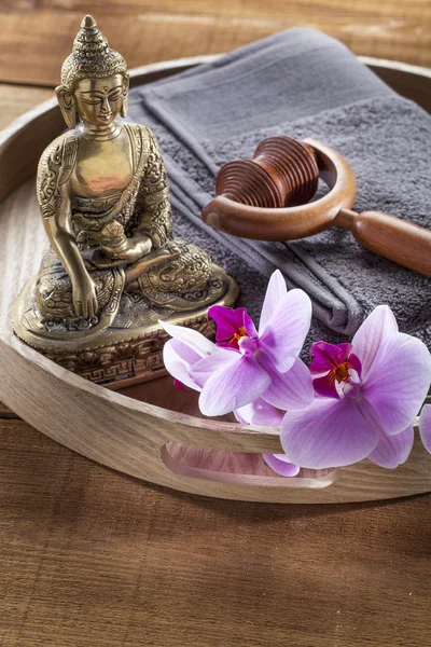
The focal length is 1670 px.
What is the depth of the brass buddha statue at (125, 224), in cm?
103.4
